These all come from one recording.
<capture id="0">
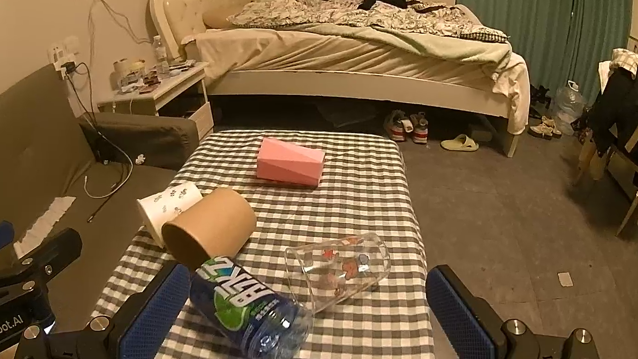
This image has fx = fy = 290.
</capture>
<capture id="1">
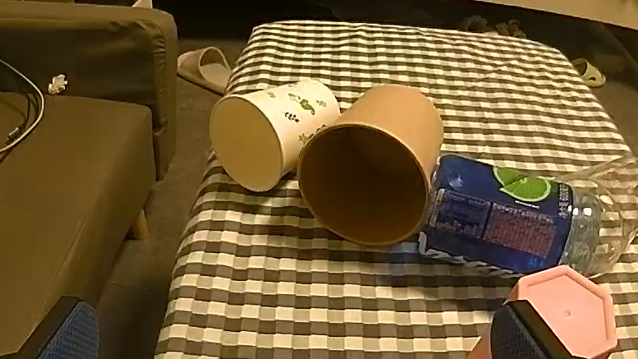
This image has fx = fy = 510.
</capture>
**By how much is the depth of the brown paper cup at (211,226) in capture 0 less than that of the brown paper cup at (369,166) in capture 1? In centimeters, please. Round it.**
7 centimetres

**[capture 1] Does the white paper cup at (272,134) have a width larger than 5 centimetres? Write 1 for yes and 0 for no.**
1

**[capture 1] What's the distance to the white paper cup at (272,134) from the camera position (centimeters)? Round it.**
33 centimetres

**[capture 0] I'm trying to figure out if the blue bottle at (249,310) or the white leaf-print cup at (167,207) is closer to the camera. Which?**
the blue bottle

